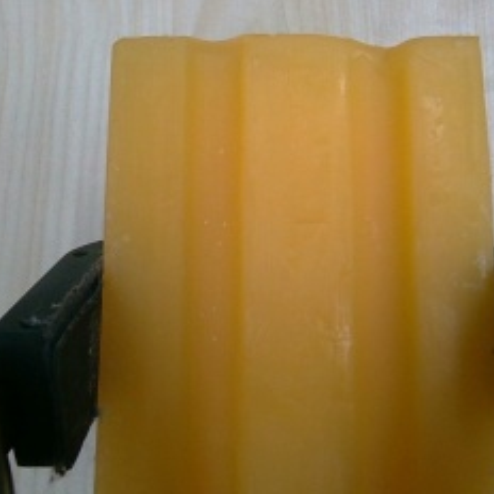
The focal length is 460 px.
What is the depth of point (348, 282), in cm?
7.4
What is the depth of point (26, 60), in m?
0.181
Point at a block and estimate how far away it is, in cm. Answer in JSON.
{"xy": [297, 271], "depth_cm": 7.3}
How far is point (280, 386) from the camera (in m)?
0.072
